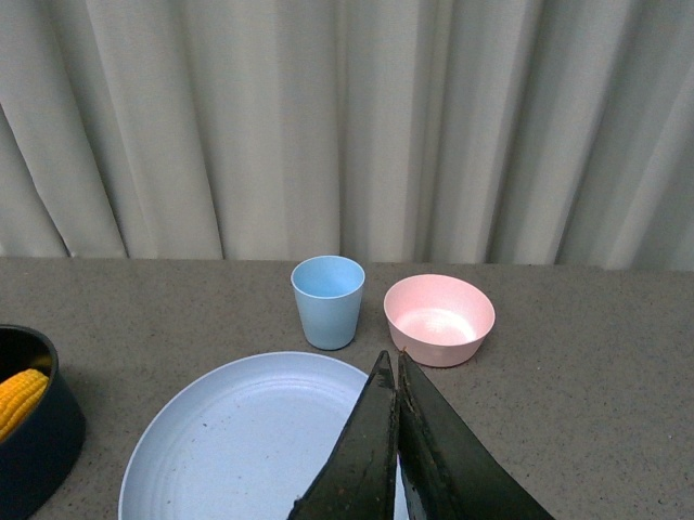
Which is farther from the spot the photo was taken from, the blue plate at [248, 432] or the point at [381, 289]?
point at [381, 289]
Is it the point at [214, 259] or the point at [318, 455] that's closer to the camera?
point at [318, 455]
What distance is the point at [473, 66] from the camera at, in centimetres? Leave out the unit.
50.7
Which is nearer in depth, the point at [553, 486] or the point at [88, 364]?
point at [553, 486]
How far is the point at [409, 447] from me, looking through this camera, in centimetres? Leave out the unit.
8.1
What's the distance between the blue plate at [248, 432] and the point at [88, 364], in centimetres? Leave out the unit.
21.1
